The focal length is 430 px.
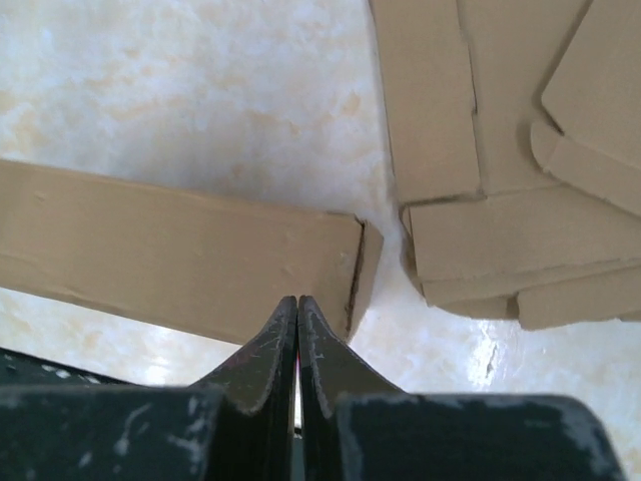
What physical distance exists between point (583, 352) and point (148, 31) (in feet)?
1.504

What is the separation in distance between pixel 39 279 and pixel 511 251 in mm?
292

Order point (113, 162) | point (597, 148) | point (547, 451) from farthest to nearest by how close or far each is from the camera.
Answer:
point (113, 162)
point (597, 148)
point (547, 451)

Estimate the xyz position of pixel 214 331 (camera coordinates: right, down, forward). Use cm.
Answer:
(-4.4, 3.8, 18.0)

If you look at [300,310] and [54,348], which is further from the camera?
[54,348]

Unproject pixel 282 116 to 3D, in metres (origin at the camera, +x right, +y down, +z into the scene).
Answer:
(-0.033, -0.106, 0.372)

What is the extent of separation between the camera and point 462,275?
12.42 inches

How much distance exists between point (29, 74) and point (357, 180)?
0.341 meters

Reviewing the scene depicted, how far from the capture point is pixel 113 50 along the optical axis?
15.78 inches

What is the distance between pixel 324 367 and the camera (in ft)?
0.281

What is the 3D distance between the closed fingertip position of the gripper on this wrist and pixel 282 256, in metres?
0.037

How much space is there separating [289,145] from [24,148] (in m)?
0.269

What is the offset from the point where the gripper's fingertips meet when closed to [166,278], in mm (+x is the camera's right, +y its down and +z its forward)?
(-60, -5, 40)

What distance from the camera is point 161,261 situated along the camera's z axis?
19.1 centimetres

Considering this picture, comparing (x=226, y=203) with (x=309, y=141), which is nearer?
(x=226, y=203)

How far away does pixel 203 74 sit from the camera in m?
0.385

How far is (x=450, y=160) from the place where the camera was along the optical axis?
1.029ft

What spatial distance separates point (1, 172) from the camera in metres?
0.208

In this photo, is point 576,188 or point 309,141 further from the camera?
point 309,141

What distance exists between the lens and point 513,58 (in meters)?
0.316

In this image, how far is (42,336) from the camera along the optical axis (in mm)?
409

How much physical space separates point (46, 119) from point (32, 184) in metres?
0.260

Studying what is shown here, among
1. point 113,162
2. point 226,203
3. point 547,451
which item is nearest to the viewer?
point 547,451

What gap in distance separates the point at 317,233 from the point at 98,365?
323 mm

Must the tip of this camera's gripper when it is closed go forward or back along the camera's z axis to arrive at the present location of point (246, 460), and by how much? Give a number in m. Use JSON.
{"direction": "back", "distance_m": 0.101}

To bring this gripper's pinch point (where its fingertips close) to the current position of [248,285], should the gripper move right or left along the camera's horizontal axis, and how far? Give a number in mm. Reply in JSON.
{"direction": "left", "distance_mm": 23}

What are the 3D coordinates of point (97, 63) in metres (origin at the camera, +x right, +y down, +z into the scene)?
(-0.212, -0.168, 0.403)
